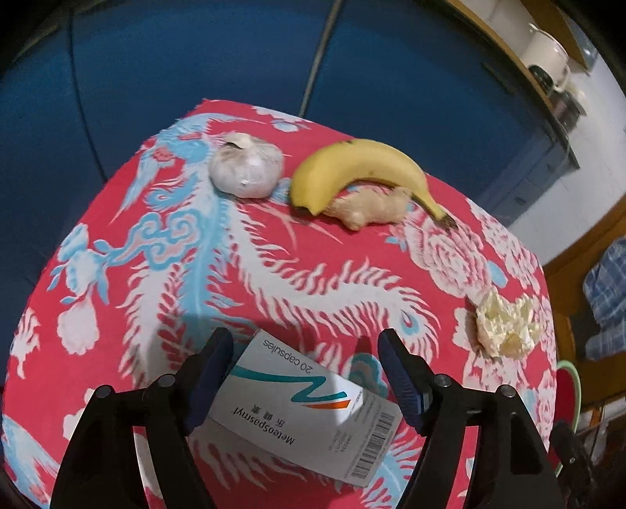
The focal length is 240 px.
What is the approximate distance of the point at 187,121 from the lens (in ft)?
0.68

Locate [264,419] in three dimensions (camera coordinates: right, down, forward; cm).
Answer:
(-2.1, 7.2, 9.8)

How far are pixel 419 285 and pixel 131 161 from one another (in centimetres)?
27.3

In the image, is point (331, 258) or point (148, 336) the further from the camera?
point (331, 258)

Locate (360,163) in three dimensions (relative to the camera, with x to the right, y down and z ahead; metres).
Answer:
(0.043, -0.085, 0.182)

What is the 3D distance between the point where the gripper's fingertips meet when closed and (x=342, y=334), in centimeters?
2.3

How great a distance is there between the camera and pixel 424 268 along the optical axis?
18.0 centimetres

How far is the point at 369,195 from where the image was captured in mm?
169

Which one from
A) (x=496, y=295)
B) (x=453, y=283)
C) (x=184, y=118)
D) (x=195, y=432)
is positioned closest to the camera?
(x=195, y=432)

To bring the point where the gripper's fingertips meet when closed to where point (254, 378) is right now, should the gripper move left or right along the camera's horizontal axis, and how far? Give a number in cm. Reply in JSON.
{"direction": "left", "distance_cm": 2.5}

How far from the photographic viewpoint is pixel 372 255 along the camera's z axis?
0.17m

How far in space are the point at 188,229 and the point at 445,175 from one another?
651 millimetres

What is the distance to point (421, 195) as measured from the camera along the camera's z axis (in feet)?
0.68

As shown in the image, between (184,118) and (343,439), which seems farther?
(184,118)

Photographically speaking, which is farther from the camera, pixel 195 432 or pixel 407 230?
pixel 407 230

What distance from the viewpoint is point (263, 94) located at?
299mm

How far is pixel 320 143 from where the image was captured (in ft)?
0.75

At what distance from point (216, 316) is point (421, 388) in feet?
0.35

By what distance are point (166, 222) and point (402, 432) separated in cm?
20.7

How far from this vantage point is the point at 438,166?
517 millimetres

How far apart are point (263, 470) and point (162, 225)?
6.40 inches

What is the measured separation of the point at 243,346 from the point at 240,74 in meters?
0.35

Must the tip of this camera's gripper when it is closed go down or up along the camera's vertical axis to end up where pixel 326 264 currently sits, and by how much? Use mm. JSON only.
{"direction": "up", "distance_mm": 37}

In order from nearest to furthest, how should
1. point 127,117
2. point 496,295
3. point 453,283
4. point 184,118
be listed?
1. point 496,295
2. point 453,283
3. point 184,118
4. point 127,117

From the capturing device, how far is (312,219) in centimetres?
17.5

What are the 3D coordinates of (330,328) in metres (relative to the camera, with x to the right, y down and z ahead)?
(0.013, 0.036, 0.139)

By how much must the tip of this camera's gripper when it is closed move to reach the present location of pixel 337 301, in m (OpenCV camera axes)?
(0.019, -0.014, 0.018)
